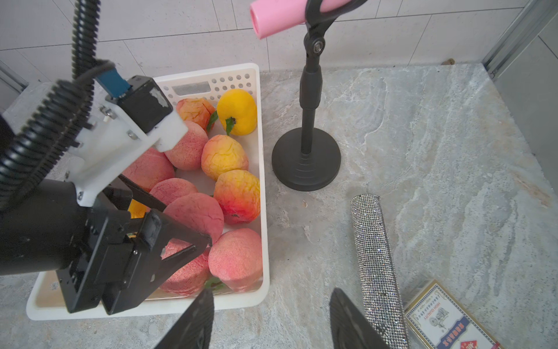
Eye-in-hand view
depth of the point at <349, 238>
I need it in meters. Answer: The depth of the point at <349, 238> is 0.274 meters.
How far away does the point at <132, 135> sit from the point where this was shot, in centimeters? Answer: The estimated depth of the point at <132, 135> from the camera is 13.5 centimeters.
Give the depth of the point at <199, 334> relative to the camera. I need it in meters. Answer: The point at <199, 334> lies at roughly 0.074 meters from the camera.
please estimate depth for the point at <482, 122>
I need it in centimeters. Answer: The point at <482, 122> is at a depth of 32.8 centimeters.
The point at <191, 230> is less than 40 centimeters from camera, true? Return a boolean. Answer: True
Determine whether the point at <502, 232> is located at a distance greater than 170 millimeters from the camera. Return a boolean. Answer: True
